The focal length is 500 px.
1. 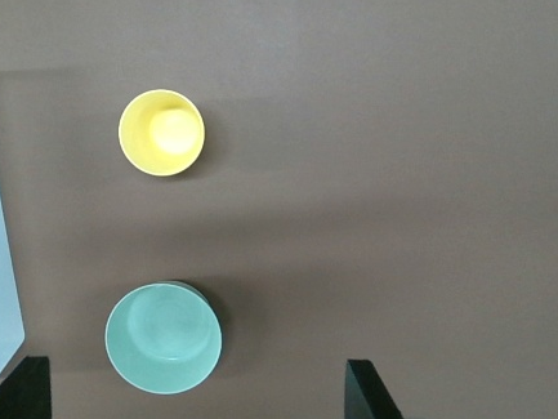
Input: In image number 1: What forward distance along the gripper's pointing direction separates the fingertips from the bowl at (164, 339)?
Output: ~37.9 centimetres.
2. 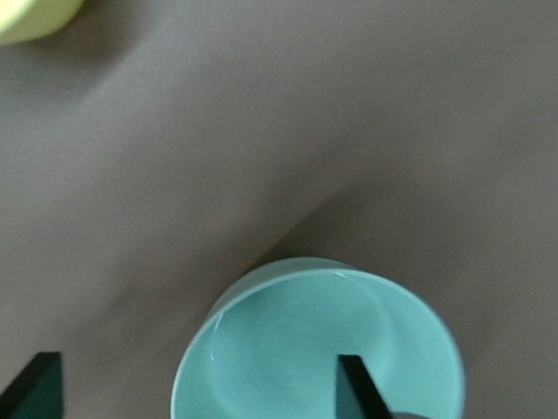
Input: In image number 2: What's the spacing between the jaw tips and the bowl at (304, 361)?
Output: ~8.6 centimetres.
